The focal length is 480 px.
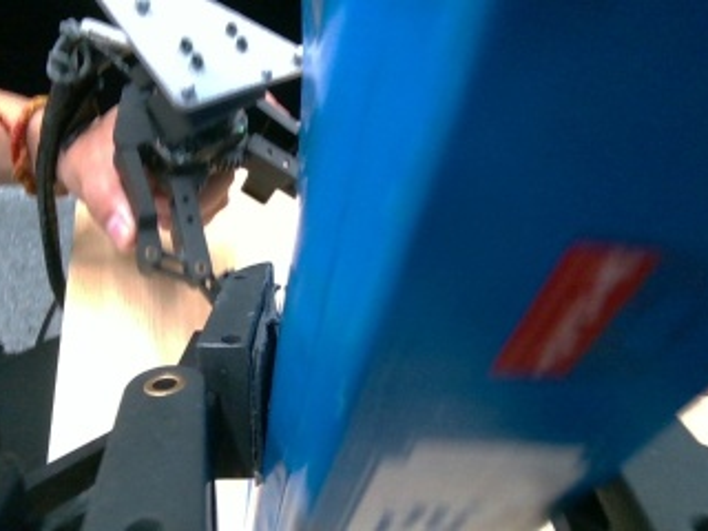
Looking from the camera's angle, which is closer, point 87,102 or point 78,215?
point 87,102

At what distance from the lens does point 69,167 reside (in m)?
0.253

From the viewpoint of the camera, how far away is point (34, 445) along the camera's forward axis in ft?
0.910

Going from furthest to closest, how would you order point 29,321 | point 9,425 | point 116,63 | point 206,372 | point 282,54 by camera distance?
point 29,321 → point 9,425 → point 116,63 → point 282,54 → point 206,372

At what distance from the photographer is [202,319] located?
0.301m

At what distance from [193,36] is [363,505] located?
17.3 cm

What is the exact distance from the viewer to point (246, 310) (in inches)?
3.33

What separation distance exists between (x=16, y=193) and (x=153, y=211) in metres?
1.424

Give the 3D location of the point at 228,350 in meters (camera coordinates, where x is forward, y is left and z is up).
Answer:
(0.073, 0.019, -0.013)

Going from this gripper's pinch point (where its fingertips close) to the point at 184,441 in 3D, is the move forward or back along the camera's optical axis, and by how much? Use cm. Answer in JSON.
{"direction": "back", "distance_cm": 5.4}

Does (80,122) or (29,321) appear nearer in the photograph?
(80,122)

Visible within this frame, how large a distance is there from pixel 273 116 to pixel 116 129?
0.074m

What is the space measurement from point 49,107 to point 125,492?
0.257 m

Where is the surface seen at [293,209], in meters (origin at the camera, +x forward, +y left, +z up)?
(0.410, 0.053, 0.048)

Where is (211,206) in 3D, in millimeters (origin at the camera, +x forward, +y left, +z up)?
(263, 80, 33)

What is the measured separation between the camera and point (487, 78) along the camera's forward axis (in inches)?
1.21

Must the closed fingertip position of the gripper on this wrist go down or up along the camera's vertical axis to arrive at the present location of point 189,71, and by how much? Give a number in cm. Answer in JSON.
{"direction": "up", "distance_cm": 7.7}

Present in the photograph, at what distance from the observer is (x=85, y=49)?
22.5 cm

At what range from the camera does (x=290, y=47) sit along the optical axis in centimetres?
19.4

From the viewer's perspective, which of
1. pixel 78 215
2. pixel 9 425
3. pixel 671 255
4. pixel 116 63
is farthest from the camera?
pixel 78 215

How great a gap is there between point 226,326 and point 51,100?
0.232m

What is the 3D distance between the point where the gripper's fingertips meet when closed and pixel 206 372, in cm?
4.6

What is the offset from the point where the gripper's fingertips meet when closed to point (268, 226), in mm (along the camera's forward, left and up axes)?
(273, 69, 38)

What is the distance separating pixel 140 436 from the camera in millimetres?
58

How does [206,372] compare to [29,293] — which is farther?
[29,293]

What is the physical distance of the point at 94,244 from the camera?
0.331 meters
